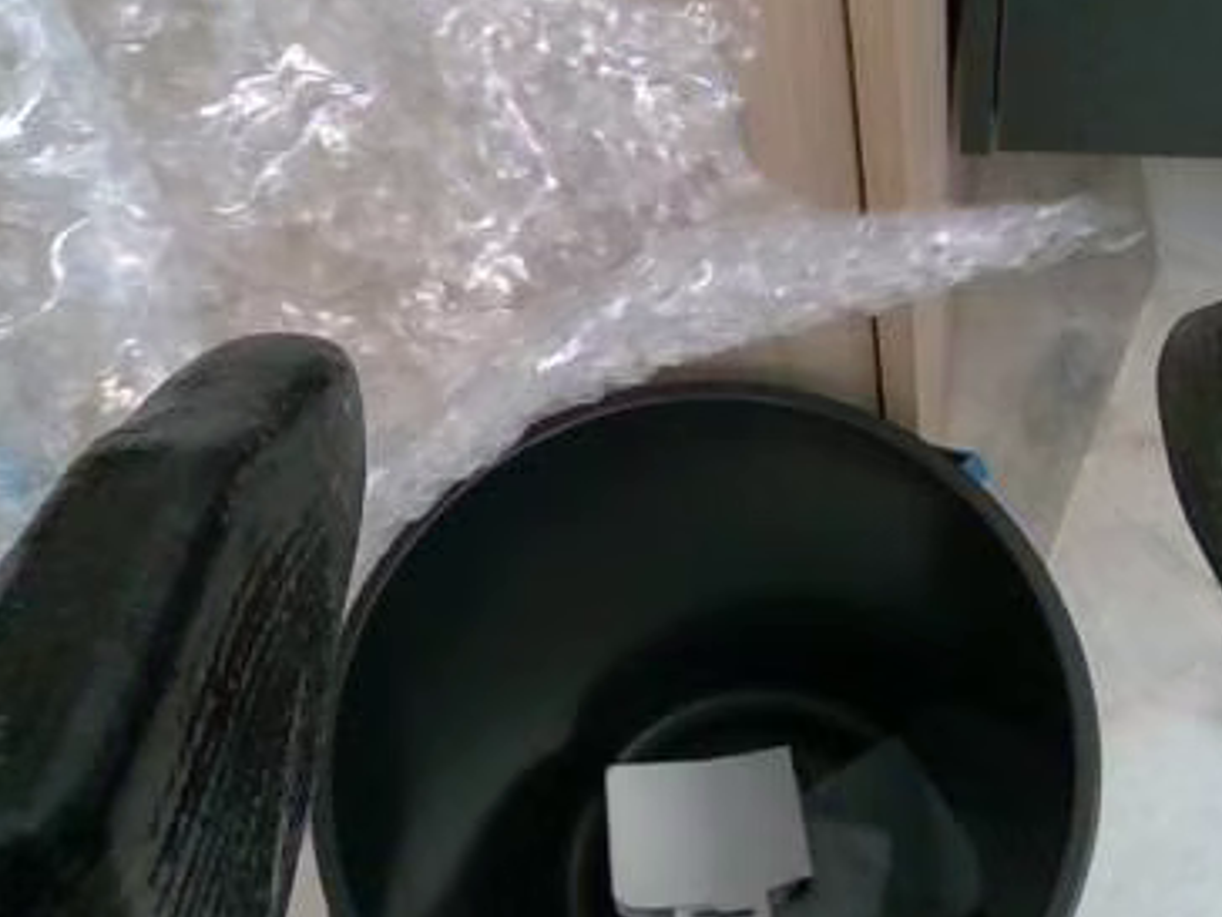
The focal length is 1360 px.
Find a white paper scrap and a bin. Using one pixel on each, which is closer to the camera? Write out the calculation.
White paper scrap: at (706, 838), depth ≈ 69.3 cm
Bin: at (1045, 690), depth ≈ 48.6 cm
Compare the depths: 48.6 < 69.3
Closer to the camera: bin
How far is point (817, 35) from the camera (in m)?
0.431
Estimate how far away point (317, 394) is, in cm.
8.6
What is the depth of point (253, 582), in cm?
7.3
